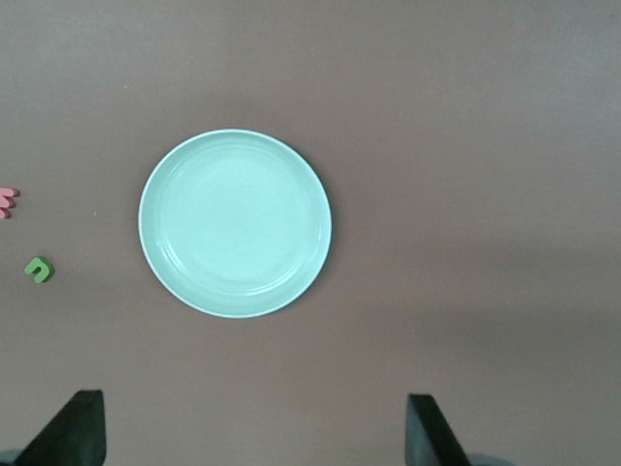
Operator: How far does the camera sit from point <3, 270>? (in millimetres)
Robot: About 566 mm.
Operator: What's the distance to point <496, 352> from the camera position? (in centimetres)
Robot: About 57.8 cm.
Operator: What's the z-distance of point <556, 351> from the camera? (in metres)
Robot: About 0.576 m.
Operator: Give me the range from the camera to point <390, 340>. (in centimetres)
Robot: About 57.7 cm.
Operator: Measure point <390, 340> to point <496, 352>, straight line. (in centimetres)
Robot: About 11.8 cm.
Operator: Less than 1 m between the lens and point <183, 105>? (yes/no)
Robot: Yes.
